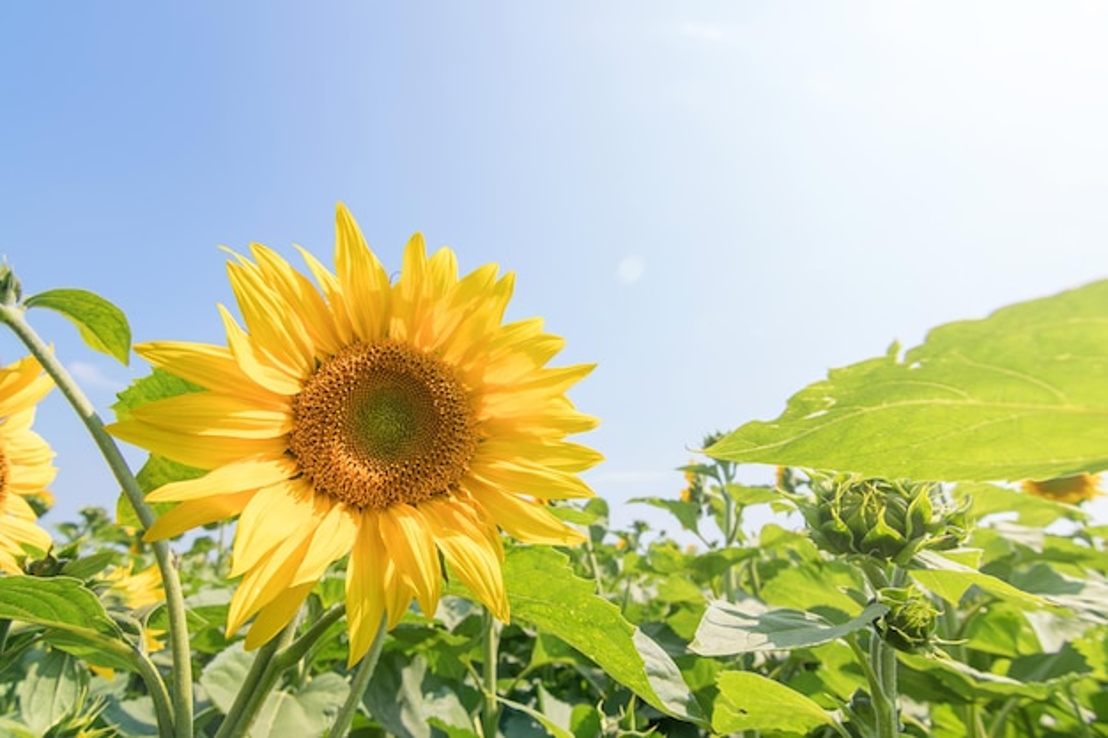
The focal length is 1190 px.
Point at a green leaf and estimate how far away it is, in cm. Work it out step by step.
Position in the image: (593, 629)
Opposite edges: (507, 558), (703, 719)
Apparent span = sqrt((703 - 507)^2 + (719 - 558)^2) = 254 px
True span ≈ 9.8 cm
Distance = focal length * true span / apparent span = 1190 * 9.8 / 254 = 45.9 cm
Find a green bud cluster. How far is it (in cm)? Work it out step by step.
Position in the image: (880, 517)
Opposite edges: (799, 507), (965, 526)
Apparent span = sqrt((965 - 799)^2 + (526 - 507)^2) = 167 px
True span ≈ 7.4 cm
Distance = focal length * true span / apparent span = 1190 * 7.4 / 167 = 52.7 cm
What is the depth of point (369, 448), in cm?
51.8
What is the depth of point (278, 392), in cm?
48.5
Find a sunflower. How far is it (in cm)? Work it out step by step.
Position in the image: (367, 432)
Opposite edges: (112, 432), (593, 422)
Apparent span = sqrt((593 - 112)^2 + (432 - 422)^2) = 481 px
True span ≈ 19.9 cm
Distance = focal length * true span / apparent span = 1190 * 19.9 / 481 = 49.2 cm
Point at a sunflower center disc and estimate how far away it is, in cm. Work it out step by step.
Position in the image: (383, 427)
Opposite edges: (292, 423), (475, 430)
Apparent span = sqrt((475 - 292)^2 + (430 - 423)^2) = 183 px
True span ≈ 7.9 cm
Distance = focal length * true span / apparent span = 1190 * 7.9 / 183 = 51.4 cm
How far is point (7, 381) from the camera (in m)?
0.586
